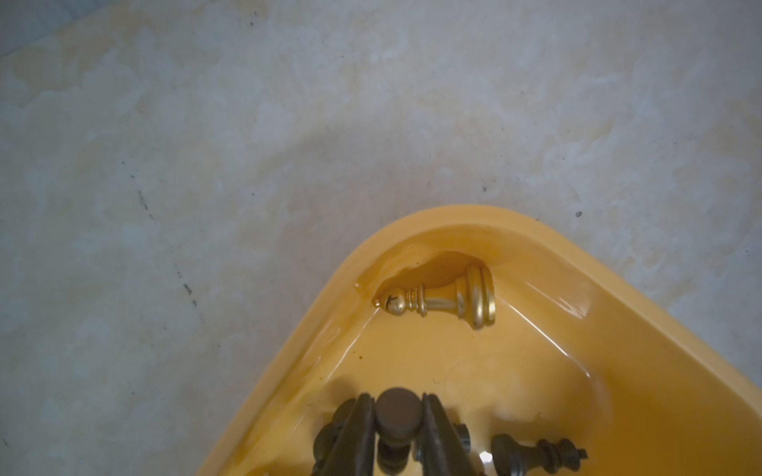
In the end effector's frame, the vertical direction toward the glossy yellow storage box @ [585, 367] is down.
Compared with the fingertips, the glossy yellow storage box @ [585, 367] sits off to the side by 10.1 centimeters to the right.
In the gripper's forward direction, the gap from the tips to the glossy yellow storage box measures 3.3 centimeters.
